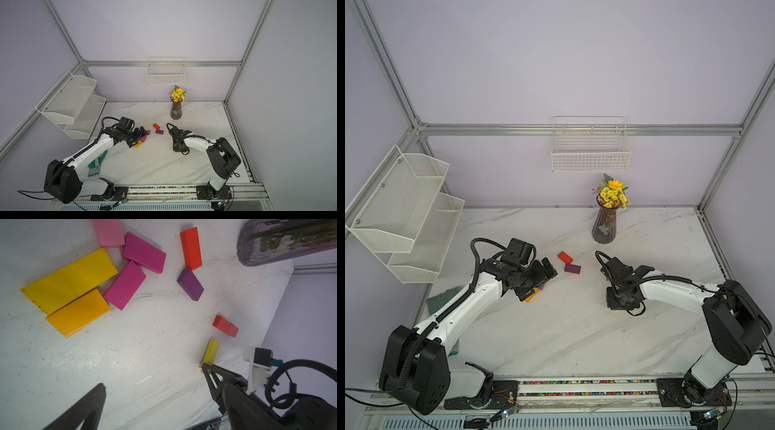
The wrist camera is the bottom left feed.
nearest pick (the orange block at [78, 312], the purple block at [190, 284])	The orange block.
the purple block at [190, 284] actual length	2.3 in.
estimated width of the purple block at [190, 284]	1.3 in.
